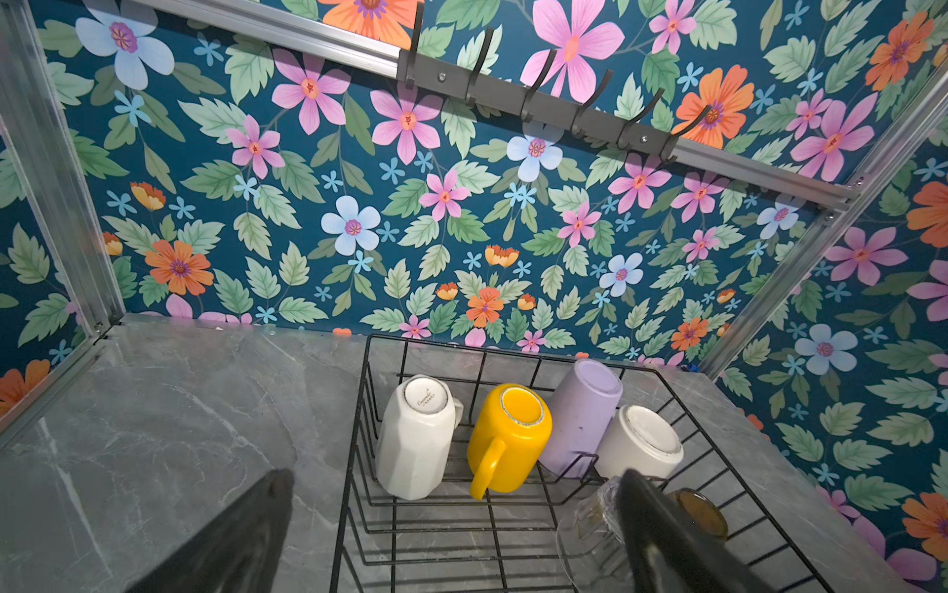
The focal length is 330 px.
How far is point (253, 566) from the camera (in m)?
0.08
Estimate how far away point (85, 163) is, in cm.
41.8
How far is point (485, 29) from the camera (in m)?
0.41
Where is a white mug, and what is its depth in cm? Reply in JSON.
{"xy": [416, 442], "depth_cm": 31.9}
